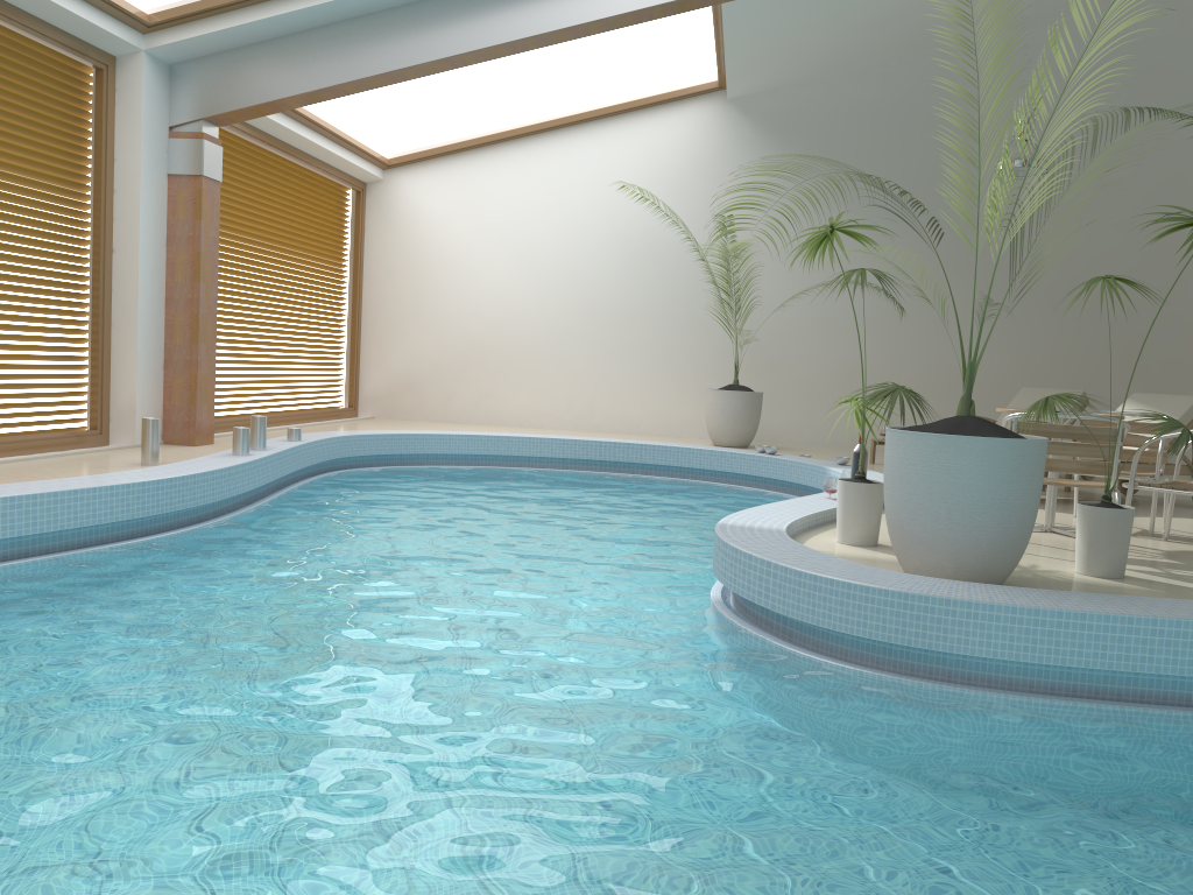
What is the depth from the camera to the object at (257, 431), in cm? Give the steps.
Edges: (258, 413), (258, 450)
Actual size across the line of sight ≈ 27.2 cm
Size in pixels = 450 − 413 = 37 px
Focal length ≈ 1030 px
Distance from the camera = focal length × actual size ÷ size in pixels = 1030 × 27.2 ÷ 37 = 757.2 cm
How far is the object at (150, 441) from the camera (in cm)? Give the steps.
Edges: (151, 417), (150, 465)
Actual size across the line of sight ≈ 33.1 cm
Size in pixels = √((151 − 150)² + (465 − 417)²) = 48 px
Distance from the camera = focal length × actual size ÷ size in pixels = 1030 × 33.1 ÷ 48 = 710.3 cm
